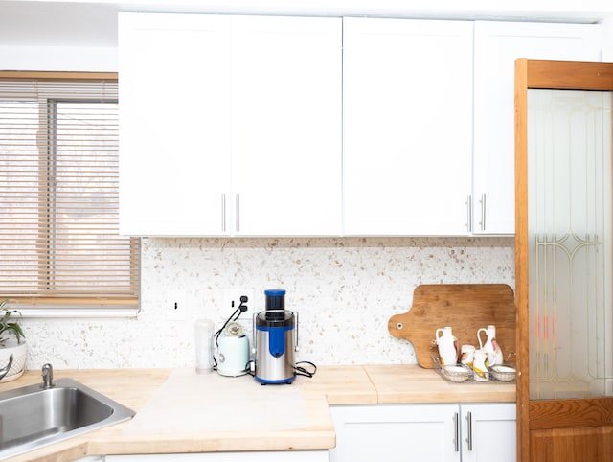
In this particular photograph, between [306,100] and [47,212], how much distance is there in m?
1.33

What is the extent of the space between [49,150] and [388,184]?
1586 mm

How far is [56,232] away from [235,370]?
107 cm

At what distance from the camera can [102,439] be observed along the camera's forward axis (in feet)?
4.31

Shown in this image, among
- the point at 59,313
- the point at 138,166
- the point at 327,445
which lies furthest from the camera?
the point at 59,313

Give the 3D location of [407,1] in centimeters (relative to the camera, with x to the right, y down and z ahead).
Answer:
(40, -90, 167)

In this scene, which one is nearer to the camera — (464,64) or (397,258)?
(464,64)

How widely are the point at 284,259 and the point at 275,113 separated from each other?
686mm

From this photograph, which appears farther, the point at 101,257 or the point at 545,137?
the point at 101,257

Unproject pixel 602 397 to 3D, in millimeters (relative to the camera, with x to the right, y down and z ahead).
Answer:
(1162, 651, 1676)

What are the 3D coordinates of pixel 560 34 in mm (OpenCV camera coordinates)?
(1028, -792, 1729)

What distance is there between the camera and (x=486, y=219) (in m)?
1.70

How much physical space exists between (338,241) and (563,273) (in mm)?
934

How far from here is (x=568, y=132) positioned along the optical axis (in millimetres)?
1689

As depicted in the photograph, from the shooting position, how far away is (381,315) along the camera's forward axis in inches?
80.0

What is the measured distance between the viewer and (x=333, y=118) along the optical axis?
169 centimetres

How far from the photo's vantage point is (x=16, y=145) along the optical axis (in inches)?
79.7

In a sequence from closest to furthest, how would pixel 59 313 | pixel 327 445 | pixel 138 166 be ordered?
1. pixel 327 445
2. pixel 138 166
3. pixel 59 313

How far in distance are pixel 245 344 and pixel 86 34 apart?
5.09ft

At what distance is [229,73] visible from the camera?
167cm

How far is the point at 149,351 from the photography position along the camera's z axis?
2004mm

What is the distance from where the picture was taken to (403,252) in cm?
204

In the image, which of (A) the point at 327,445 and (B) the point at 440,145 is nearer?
(A) the point at 327,445
